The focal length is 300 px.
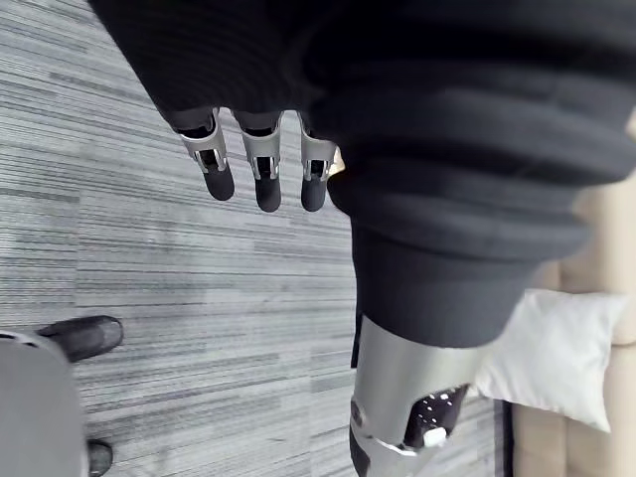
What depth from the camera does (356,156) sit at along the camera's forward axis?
0.210 ft

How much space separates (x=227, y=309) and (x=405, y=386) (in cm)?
61.8

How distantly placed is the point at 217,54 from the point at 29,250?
61.9cm

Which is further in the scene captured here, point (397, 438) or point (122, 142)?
point (122, 142)

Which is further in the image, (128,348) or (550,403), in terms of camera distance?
(550,403)

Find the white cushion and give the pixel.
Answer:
(552, 361)

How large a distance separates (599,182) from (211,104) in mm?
98

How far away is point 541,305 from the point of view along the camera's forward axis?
1.01 metres

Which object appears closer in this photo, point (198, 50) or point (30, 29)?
point (198, 50)

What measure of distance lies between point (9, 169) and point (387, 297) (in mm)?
678

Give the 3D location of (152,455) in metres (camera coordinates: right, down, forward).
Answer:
(-0.318, 0.382, 0.552)

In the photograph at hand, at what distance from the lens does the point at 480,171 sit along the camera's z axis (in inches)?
2.15

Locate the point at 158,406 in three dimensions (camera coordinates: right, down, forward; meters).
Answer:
(-0.311, 0.296, 0.560)

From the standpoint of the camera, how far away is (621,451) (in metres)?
0.96

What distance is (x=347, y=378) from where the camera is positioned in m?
0.80

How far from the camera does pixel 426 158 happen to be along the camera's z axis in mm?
56

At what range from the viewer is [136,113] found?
1.888 feet

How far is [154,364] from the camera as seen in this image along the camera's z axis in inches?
22.09
